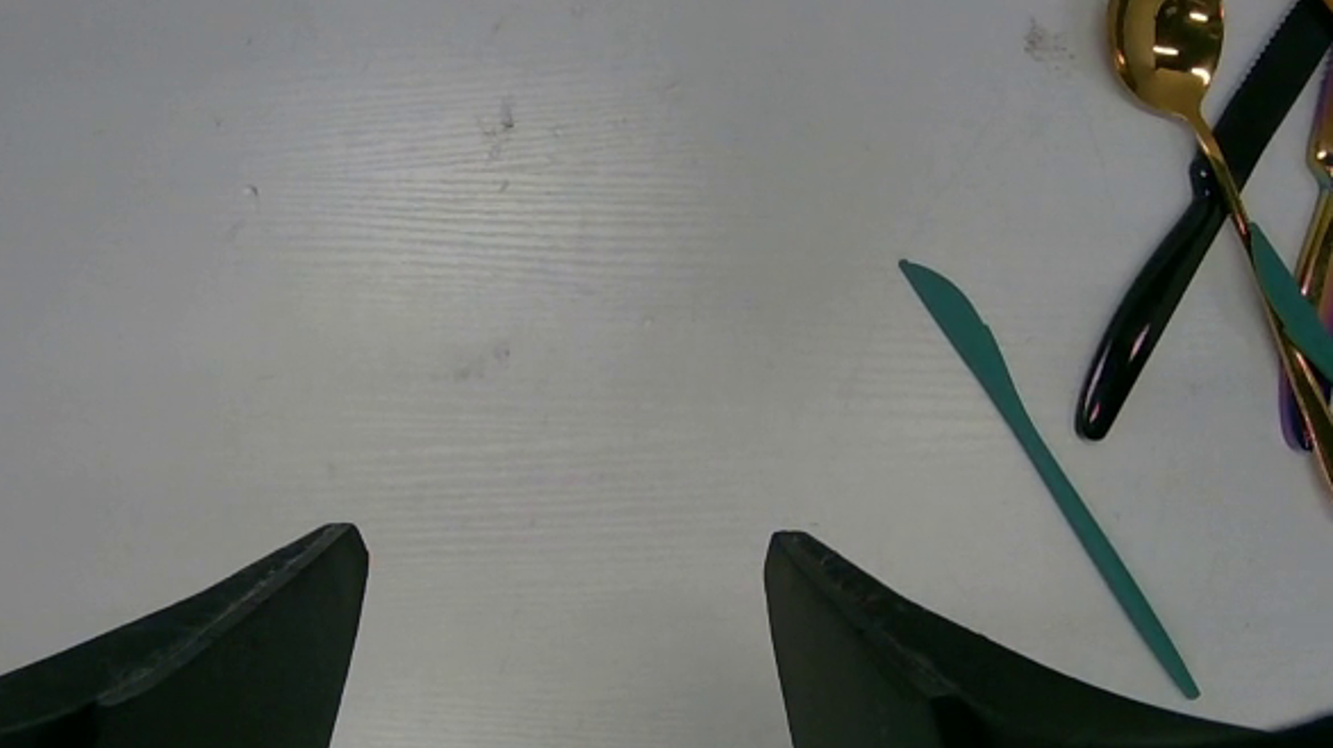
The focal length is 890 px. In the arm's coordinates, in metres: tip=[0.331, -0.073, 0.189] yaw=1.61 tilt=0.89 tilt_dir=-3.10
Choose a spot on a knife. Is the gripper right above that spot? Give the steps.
Knife: at (1147, 319)
Going straight down, the gripper lands at: (579, 494)
Offset right in the image ≈ 0.201 m
Offset up in the image ≈ 0.063 m
Image right, in the arm's axes = (cos(yaw), sin(yaw)) = (cos(1.61), sin(1.61)) = (-0.039, 0.999)
Image up, in the arm's axes = (-sin(yaw), cos(yaw)) = (-0.999, -0.039)
Move = offset right × image right + offset up × image up = 0.201 × (-0.039, 0.999) + 0.063 × (-0.999, -0.039) = (-0.071, 0.198) m
Goal = tip + move = (0.331, -0.073) + (-0.071, 0.198) = (0.260, 0.125) m
Length of the move = √((-0.071)² + 0.198²) = 0.210 m
Lined up (within 0.02 m)? 0.210 ≥ 0.02, so no
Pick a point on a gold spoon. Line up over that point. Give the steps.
Gold spoon: at (1163, 12)
Going straight down, the gripper lands at: (579, 494)
Offset right in the image ≈ 0.194 m
Offset up in the image ≈ 0.163 m
Image right, in the arm's axes = (cos(yaw), sin(yaw)) = (cos(1.61), sin(1.61)) = (-0.039, 0.999)
Image up, in the arm's axes = (-sin(yaw), cos(yaw)) = (-0.999, -0.039)
Move = offset right × image right + offset up × image up = 0.194 × (-0.039, 0.999) + 0.163 × (-0.999, -0.039) = (-0.170, 0.187) m
Goal = tip + move = (0.331, -0.073) + (-0.170, 0.187) = (0.161, 0.114) m
Length of the move = √((-0.170)² + 0.187²) = 0.253 m
Already lined up (within 0.02 m)? 0.253 ≥ 0.02, so no
